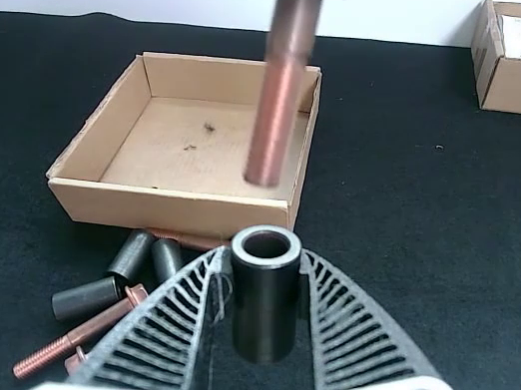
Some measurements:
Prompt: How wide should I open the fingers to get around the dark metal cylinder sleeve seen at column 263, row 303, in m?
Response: 0.017 m

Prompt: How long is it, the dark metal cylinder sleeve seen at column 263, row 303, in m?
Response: 0.040 m

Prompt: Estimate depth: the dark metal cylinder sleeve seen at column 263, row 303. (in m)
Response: 0.120 m

